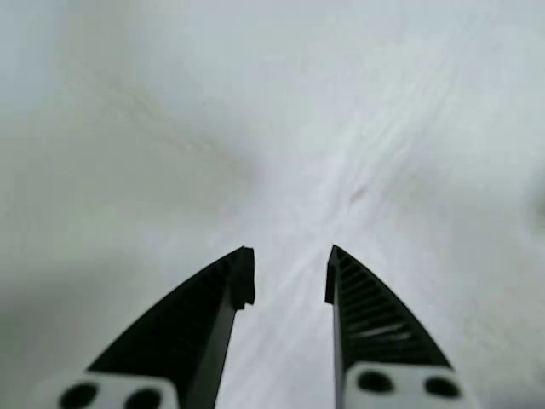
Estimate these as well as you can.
Pixel (64,388) or pixel (87,278): which one is farther away from the camera?
=> Looking at pixel (64,388) and pixel (87,278), the one further back is pixel (87,278).
Check whether the distance from the camera to pixel (142,129) is below 100 mm.
=> no
Where along the depth axis is pixel (139,121), counting from the camera?
=> Measured from the camera, pixel (139,121) is 186 mm away.
Please tell me the depth of pixel (155,366) as seen from the camera.
=> Seen from the camera, pixel (155,366) lies at a depth of 81 mm.
Please give distance of pixel (155,366) from pixel (25,44).
=> Between pixel (155,366) and pixel (25,44), the distance is 185 mm.
